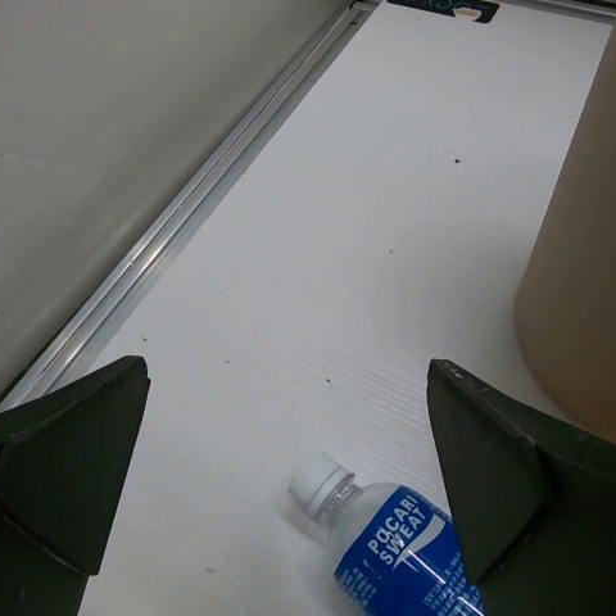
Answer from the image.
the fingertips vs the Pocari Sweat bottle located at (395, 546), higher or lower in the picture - Higher.
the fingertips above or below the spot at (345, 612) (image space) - Above.
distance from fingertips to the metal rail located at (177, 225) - 12.6 inches.
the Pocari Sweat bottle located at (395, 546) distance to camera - 9.0 inches.
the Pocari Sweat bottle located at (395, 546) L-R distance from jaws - Right by 1.9 inches.
